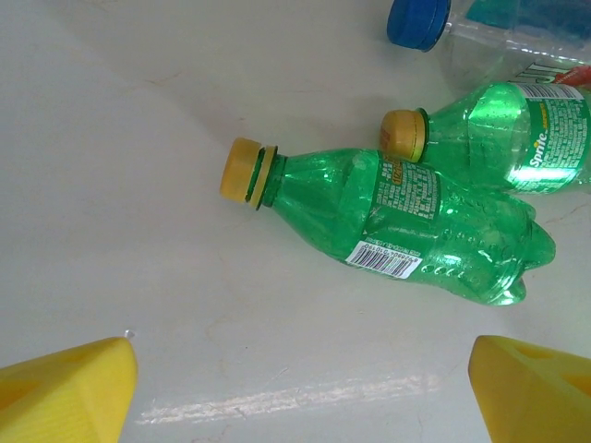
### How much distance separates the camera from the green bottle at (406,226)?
approx. 15.5 cm

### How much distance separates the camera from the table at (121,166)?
approx. 19.1 cm

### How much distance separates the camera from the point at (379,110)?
approx. 21.9 cm

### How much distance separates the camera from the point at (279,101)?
approx. 20.8 cm

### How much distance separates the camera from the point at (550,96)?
approx. 17.9 cm

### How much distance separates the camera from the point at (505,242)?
approx. 16.8 cm

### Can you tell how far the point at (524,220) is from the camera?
approx. 17.5 cm

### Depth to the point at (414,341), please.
approx. 21.6 cm

